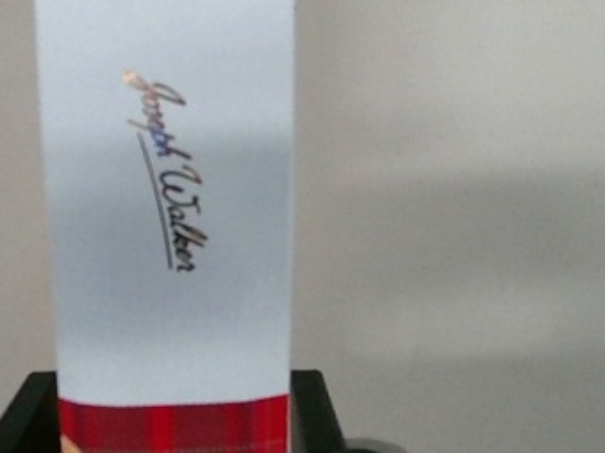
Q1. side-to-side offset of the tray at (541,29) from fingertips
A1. 4.0 inches to the right.

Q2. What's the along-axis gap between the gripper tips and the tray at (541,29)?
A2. About 1.6 inches.

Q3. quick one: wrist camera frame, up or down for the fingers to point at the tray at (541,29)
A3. Up.

